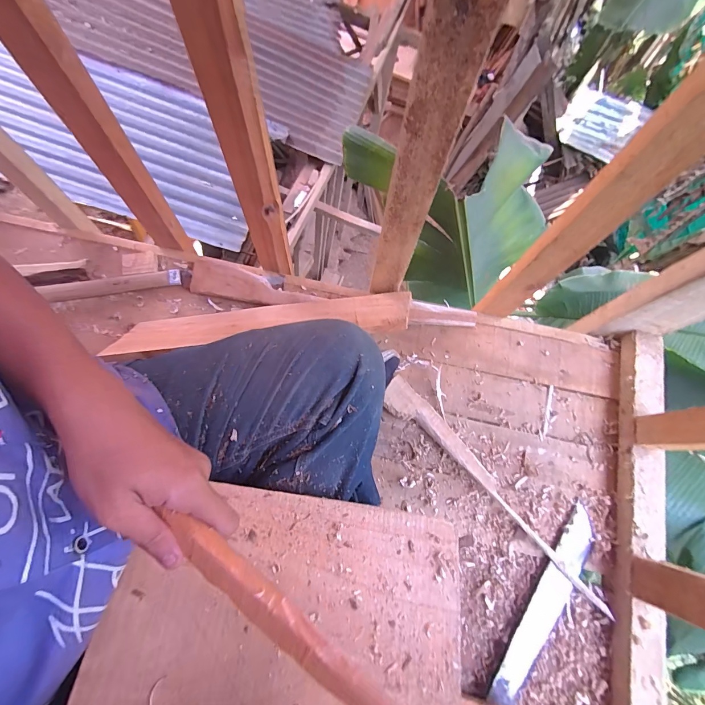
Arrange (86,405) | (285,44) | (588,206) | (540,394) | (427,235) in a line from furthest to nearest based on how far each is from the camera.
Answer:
(285,44)
(427,235)
(540,394)
(588,206)
(86,405)

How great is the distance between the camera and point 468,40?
251 mm

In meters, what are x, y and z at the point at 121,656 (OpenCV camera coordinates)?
(-0.190, 0.250, 0.284)

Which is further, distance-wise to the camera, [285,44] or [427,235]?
[285,44]

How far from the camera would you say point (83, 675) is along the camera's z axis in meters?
0.28

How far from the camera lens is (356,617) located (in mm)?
330

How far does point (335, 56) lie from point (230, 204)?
3.840 ft

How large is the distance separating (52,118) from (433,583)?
7.282 feet

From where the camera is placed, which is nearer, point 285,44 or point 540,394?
point 540,394

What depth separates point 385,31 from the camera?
85.61 inches

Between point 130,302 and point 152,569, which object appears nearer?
point 152,569

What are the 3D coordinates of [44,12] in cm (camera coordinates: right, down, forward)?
(-28.6, -31.6, 32.2)

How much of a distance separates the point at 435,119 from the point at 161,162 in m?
1.73

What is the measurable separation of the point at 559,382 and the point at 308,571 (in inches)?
19.40

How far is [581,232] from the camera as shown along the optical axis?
1.292 ft

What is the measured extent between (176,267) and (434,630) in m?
0.67

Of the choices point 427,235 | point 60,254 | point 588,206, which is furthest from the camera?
point 427,235

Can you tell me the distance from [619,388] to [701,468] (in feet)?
2.36

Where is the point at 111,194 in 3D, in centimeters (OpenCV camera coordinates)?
(-101.0, -66.2, 145.1)

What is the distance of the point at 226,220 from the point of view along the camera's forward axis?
1.55m

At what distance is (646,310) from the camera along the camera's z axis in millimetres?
524

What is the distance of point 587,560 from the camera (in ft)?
1.68

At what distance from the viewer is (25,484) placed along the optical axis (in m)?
0.21
